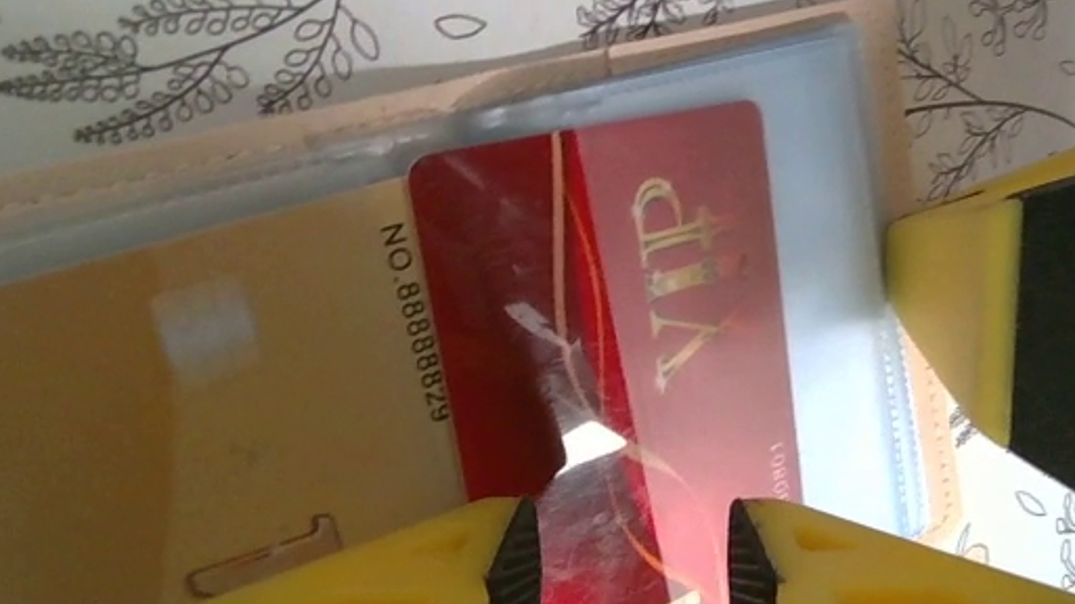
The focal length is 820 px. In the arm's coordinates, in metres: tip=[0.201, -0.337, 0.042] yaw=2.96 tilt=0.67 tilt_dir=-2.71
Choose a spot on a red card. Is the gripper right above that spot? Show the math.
Red card: at (612, 300)
Where the gripper would land: (564, 488)
Gap right in the picture ~ 0.008 m
Gap up in the picture ~ 0.024 m
Picture right, in the arm's axes = (cos(yaw), sin(yaw)) = (cos(2.96), sin(2.96)) = (-0.984, 0.181)
Picture up, in the arm's axes = (-sin(yaw), cos(yaw)) = (-0.181, -0.984)
Move = gap right * picture right + gap up * picture up = 0.008 * (-0.984, 0.181) + 0.024 * (-0.181, -0.984) = (-0.012, -0.022) m
New position = tip + move = (0.201, -0.337) + (-0.012, -0.022) = (0.189, -0.359) m
Distance to move = sqrt((-0.012)**2 + (-0.022)**2) = 0.025 m
Lined up (within 0.02 m)? 0.025 >= 0.02, so no
